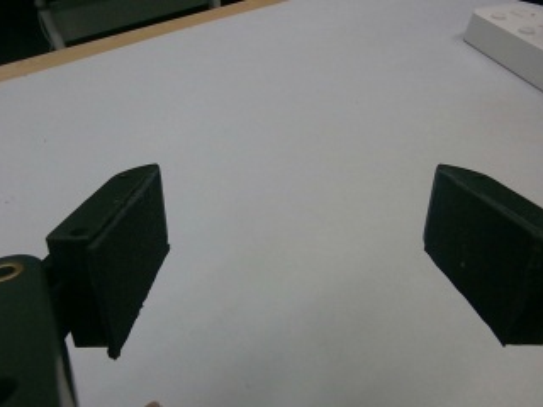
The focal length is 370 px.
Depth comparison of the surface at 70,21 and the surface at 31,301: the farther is the surface at 70,21.
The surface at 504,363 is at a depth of 17 centimetres.
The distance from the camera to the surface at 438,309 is 19 centimetres.
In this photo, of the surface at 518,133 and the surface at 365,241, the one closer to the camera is the surface at 365,241.
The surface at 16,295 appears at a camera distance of 6 centimetres.
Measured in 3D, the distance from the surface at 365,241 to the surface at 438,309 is 5 centimetres.
